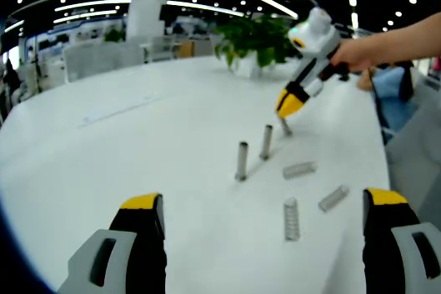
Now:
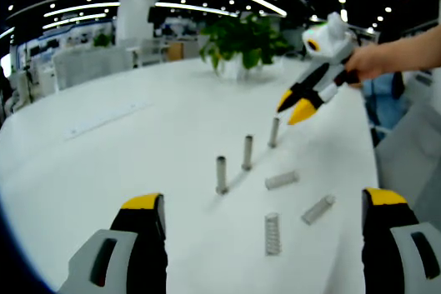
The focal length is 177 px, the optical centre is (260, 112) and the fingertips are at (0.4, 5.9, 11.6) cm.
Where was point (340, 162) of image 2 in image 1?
[353, 155]
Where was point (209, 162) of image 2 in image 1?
[227, 151]
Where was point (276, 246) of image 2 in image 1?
[295, 231]
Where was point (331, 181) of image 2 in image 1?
[346, 173]
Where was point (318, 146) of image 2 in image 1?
[331, 140]
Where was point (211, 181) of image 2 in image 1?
[229, 168]
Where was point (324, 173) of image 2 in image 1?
[339, 165]
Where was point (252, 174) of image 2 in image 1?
[270, 163]
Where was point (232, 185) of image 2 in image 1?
[250, 173]
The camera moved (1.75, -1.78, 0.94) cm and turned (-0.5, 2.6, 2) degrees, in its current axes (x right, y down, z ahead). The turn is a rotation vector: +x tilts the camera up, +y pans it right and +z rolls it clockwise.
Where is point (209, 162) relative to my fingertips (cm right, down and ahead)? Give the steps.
Match in image 1: (227, 151)
Lens distortion: too large to triangulate
Estimated depth ≈ 26.8 cm
Right of the camera ≈ -8.1 cm
Down from the camera ≈ 8.1 cm
From the fingertips = (right, down, depth) - fingertips = (-8.1, 8.1, 26.8) - (0.4, 5.9, 11.6) = (-8.5, 2.2, 15.2) cm
If I closed now, would that point be between the fingertips? no
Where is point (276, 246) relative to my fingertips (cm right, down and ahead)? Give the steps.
Match in image 1: (295, 231)
Lens distortion: too large to triangulate
Estimated depth ≈ 15.1 cm
Right of the camera ≈ 1.7 cm
Down from the camera ≈ 14.5 cm
From the fingertips = (right, down, depth) - fingertips = (1.7, 14.5, 15.1) - (0.4, 5.9, 11.6) = (1.3, 8.6, 3.5) cm
If I closed now, would that point be between the fingertips? no
